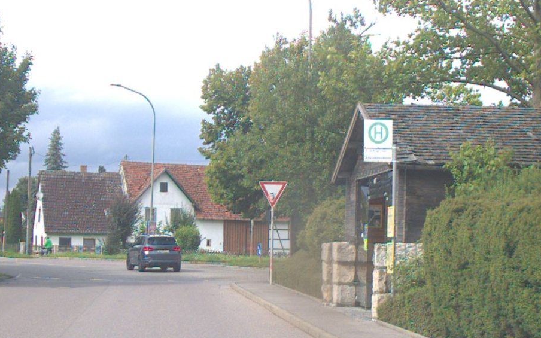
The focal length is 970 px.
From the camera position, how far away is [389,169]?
1763 cm

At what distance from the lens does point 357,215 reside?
67.8 ft

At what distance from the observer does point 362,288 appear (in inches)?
805

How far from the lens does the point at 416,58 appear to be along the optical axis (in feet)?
83.0

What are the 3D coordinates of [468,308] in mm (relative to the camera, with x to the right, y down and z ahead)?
(2349, 1585, 11602)

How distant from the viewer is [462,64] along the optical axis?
25471 millimetres

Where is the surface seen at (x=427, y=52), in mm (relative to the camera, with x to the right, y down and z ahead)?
(3903, -2747, 24651)

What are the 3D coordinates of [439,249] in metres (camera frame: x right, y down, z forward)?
(2.17, 0.99, 12.54)

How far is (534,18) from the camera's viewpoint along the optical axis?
958 inches

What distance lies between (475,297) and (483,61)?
1554 cm

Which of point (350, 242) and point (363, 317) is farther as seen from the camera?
point (350, 242)

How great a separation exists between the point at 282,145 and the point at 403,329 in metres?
16.2

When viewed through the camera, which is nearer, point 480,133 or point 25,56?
point 480,133

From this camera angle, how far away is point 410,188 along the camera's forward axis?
1666 cm

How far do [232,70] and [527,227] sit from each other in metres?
39.0

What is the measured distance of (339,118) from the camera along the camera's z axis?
2865 centimetres

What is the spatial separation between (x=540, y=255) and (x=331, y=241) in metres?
11.6

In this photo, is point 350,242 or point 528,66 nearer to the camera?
point 350,242

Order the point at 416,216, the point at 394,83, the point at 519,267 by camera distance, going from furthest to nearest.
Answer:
the point at 394,83 > the point at 416,216 > the point at 519,267

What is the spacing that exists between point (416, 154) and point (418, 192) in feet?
2.08

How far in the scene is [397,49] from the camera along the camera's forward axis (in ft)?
82.1

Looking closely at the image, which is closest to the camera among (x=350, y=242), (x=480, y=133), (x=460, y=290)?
(x=460, y=290)

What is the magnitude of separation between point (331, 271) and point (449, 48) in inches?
272
